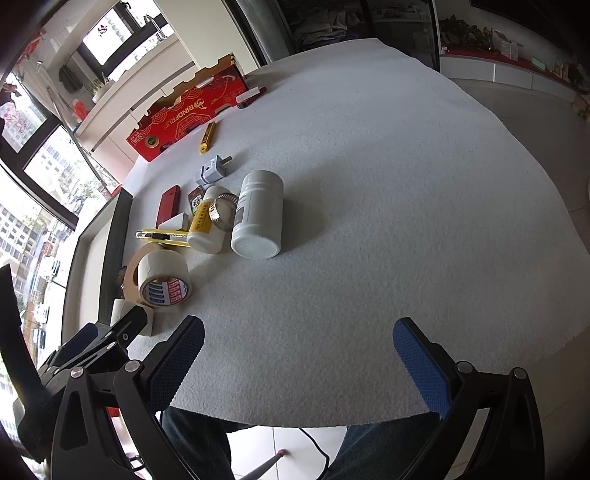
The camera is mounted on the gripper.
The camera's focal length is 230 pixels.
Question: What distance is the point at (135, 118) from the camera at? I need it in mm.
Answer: 962 mm

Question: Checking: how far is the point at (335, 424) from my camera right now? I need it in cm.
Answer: 11 cm

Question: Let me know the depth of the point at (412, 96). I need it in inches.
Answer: 9 in

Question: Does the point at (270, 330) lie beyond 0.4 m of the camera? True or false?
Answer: False

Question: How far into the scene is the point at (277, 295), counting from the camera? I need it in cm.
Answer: 17 cm

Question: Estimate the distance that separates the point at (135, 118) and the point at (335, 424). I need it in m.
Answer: 1.64 m

